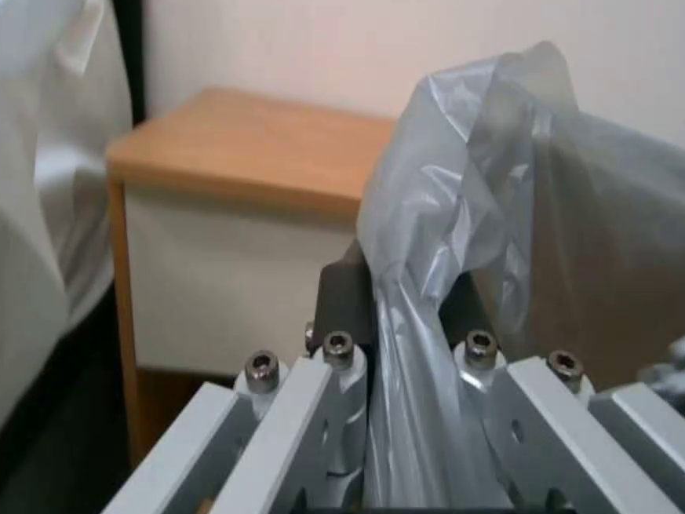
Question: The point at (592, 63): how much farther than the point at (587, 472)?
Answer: 55.2 cm

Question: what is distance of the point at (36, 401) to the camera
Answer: 40.4 cm

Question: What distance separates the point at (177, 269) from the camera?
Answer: 34.3 cm

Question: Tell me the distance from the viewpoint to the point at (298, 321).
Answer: 36.5 cm

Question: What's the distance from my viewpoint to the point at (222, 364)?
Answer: 37.8 cm

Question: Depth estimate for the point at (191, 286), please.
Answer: 34.9 cm

